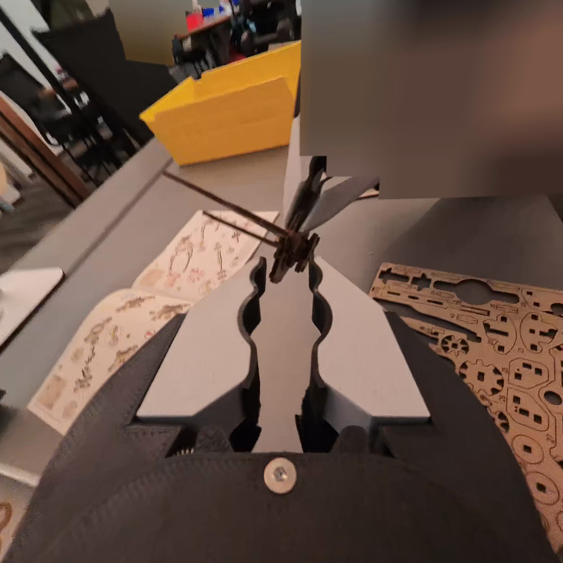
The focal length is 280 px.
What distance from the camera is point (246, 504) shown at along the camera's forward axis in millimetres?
47

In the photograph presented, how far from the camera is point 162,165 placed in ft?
2.044

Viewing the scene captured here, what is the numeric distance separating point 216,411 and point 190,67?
5.713 metres

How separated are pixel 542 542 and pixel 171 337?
9.1 cm

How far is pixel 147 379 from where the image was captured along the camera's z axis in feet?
0.241

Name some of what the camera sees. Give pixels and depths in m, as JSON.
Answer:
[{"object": "small dark wooden assembly", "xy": [289, 251], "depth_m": 0.146}, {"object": "laser-cut wooden parts sheet", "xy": [530, 363], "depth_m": 0.167}, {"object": "yellow bin", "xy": [230, 120], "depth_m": 0.476}, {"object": "open instruction booklet", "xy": [130, 328], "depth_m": 0.277}, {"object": "grey table", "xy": [459, 238], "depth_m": 0.248}]

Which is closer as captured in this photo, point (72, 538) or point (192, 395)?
point (72, 538)

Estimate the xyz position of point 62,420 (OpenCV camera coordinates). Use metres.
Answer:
(-0.191, 0.121, 0.247)

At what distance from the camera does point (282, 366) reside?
0.220 meters

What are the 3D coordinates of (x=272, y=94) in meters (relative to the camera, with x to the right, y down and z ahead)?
(-0.013, -0.287, 0.426)

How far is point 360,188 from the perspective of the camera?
149mm

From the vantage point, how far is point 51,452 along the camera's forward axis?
0.763ft

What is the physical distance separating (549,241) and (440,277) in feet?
0.300

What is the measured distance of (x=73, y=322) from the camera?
1.117 feet

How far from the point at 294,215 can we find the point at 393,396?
0.341ft

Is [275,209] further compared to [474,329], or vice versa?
[275,209]

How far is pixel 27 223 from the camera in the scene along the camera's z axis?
2.877 m

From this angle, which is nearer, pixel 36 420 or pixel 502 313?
pixel 502 313
